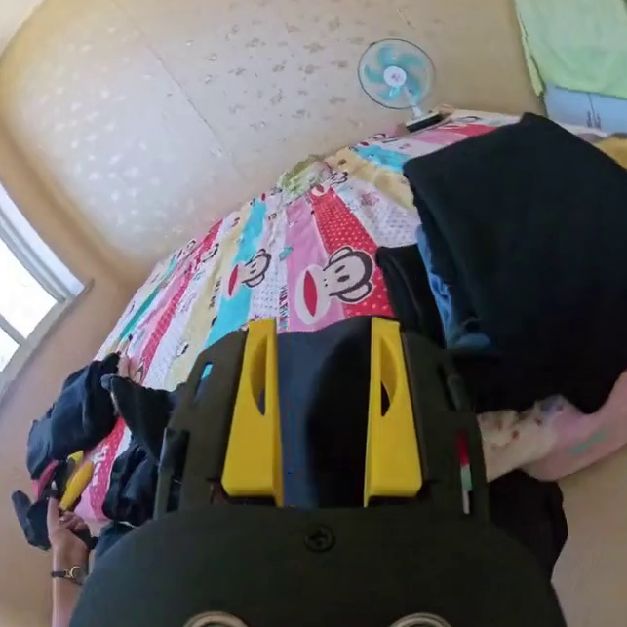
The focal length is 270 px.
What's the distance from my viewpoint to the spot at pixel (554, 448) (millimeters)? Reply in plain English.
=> From where the picture was taken, the spot at pixel (554, 448) is about 156 mm away.
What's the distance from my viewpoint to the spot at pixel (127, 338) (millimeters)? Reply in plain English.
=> From where the picture was taken, the spot at pixel (127, 338) is about 896 mm away.
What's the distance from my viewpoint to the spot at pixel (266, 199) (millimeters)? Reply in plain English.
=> From where the picture was taken, the spot at pixel (266, 199) is about 1300 mm away.
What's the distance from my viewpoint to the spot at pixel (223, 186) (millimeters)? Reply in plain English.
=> From where the picture was taken, the spot at pixel (223, 186) is about 1421 mm away.
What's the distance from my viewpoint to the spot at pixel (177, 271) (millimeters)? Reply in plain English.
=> From where the picture was taken, the spot at pixel (177, 271) is about 1184 mm away.
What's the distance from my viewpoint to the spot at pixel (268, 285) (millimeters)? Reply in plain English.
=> From where the picture was taken, the spot at pixel (268, 285) is about 621 mm away.
